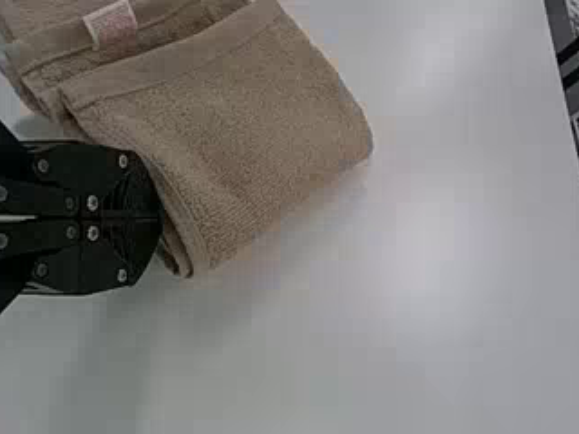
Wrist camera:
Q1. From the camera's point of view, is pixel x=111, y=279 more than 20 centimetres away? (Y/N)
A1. N

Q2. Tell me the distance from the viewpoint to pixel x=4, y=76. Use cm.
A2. Roughly 22.9 centimetres

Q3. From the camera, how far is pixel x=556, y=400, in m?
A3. Roughly 0.288 metres

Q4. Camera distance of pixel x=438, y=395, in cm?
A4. Roughly 25.3 centimetres

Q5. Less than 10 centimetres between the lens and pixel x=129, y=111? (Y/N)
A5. N

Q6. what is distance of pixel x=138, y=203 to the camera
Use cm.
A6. Roughly 18.3 centimetres

